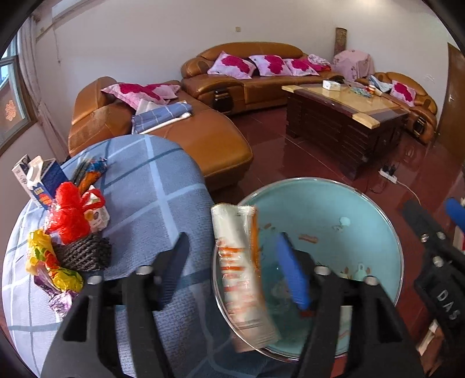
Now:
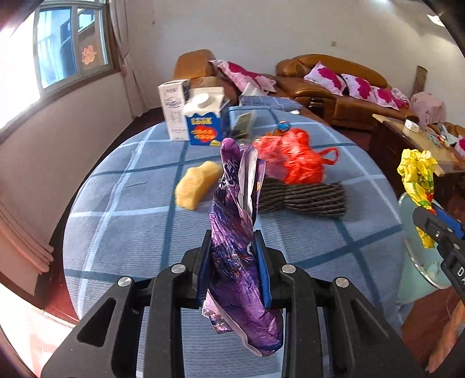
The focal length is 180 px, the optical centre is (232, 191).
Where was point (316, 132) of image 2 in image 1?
[133, 154]
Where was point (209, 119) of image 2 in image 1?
[41, 188]
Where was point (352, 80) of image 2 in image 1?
[261, 59]
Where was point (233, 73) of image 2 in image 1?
[125, 95]
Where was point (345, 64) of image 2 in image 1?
[252, 46]
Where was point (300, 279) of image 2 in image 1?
on the gripper
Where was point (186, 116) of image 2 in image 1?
[31, 190]
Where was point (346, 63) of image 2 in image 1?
[253, 44]
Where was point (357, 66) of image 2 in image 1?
[266, 44]
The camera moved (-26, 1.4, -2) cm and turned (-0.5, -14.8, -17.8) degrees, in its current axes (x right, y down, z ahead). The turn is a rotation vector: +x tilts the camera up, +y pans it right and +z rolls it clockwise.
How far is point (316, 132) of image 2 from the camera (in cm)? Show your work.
In image 1: (133, 154)
Lens distortion: too large to triangulate
Depth ~ 35.3 cm
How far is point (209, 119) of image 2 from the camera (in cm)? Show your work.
In image 1: (41, 188)
Lens distortion: too large to triangulate
Depth ~ 30.6 cm
